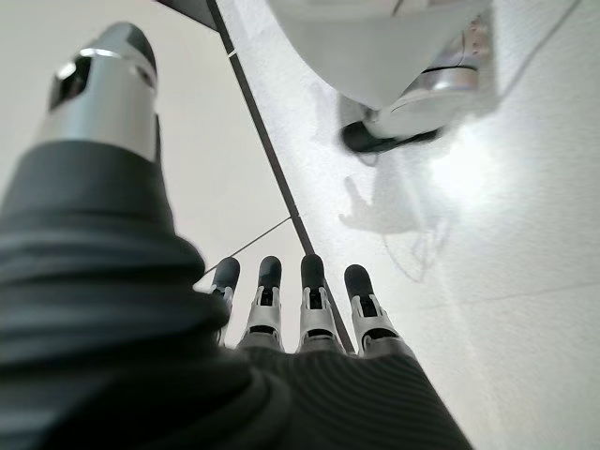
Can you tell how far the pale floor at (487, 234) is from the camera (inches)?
Roughly 21.4 in.
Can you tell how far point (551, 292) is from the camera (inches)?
Roughly 20.8 in.
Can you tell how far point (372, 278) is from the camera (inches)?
Roughly 25.7 in.
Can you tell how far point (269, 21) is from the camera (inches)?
Roughly 24.2 in.
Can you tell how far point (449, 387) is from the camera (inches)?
Roughly 25.5 in.
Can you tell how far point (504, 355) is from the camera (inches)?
Roughly 23.0 in.
